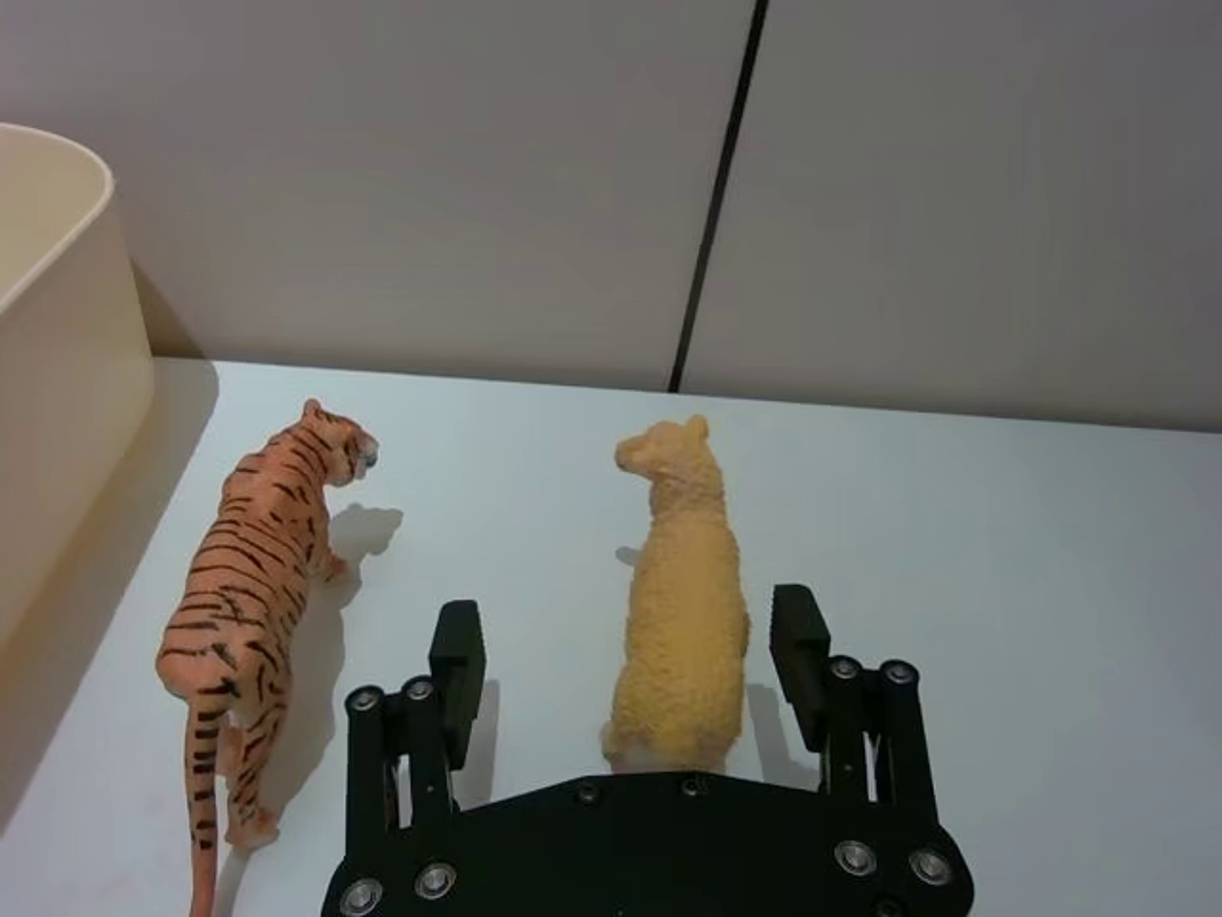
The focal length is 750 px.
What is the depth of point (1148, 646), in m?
0.238
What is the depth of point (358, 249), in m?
0.255
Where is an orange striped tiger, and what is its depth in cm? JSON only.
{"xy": [226, 640], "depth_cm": 14.4}
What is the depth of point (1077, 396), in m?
0.309
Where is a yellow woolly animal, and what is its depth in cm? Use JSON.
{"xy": [676, 711], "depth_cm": 14.9}
